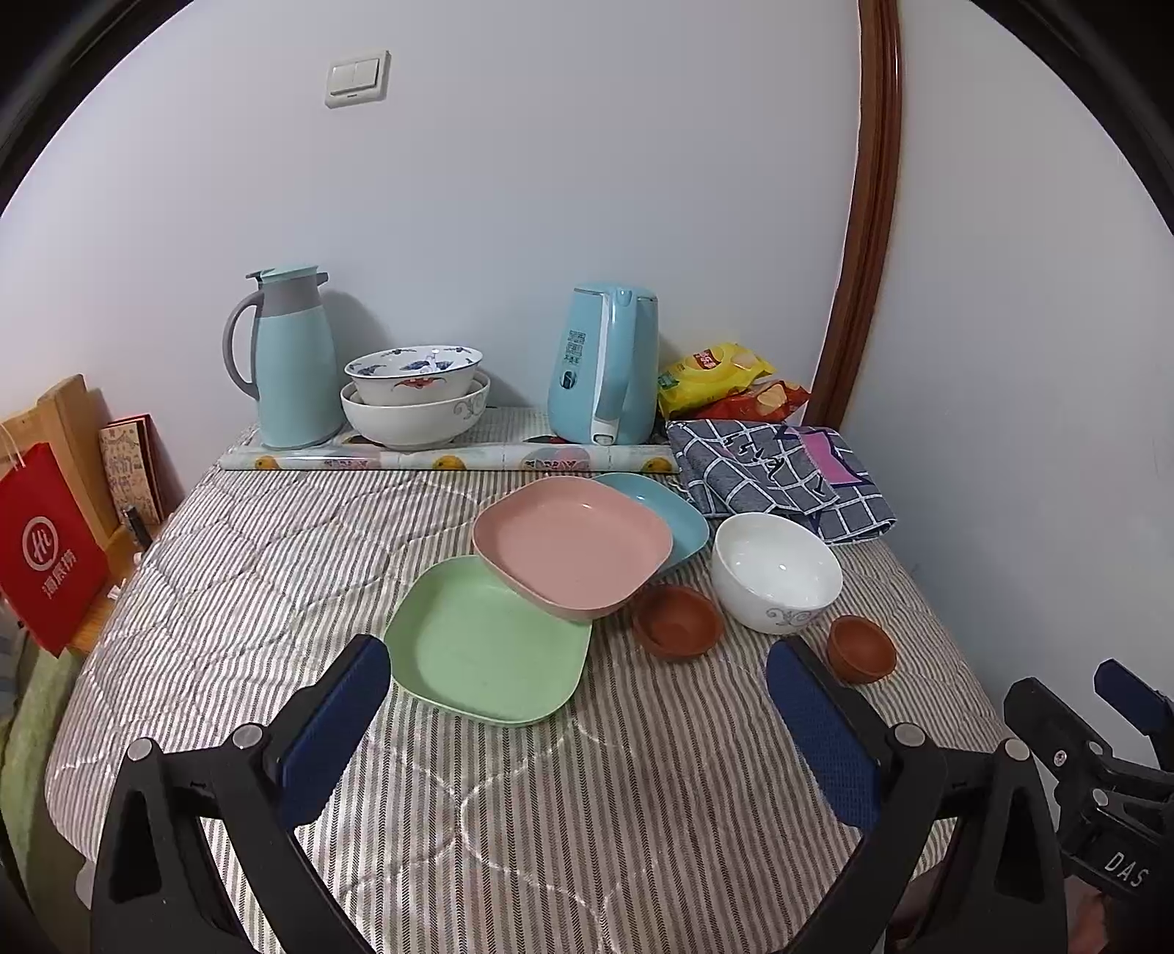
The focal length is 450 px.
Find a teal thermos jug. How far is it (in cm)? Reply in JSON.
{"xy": [290, 360], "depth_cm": 45.8}
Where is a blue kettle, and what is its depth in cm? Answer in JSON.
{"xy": [606, 364], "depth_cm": 46.0}
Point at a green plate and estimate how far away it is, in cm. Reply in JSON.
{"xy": [489, 650], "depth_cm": 32.3}
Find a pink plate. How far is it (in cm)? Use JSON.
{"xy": [573, 547], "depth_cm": 37.7}
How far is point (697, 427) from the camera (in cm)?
52.2
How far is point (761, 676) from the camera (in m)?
0.33
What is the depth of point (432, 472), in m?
0.51
